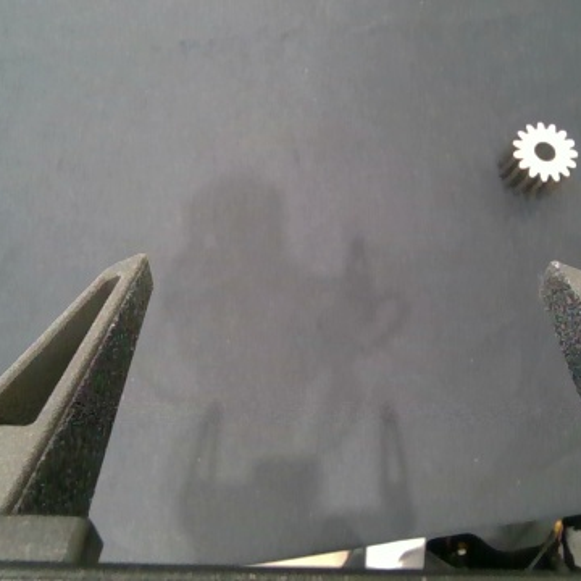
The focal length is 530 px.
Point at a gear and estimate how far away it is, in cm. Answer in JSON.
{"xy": [538, 162], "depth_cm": 33.9}
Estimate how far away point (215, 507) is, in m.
0.300
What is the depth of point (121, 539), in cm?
29.3
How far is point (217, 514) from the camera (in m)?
0.299
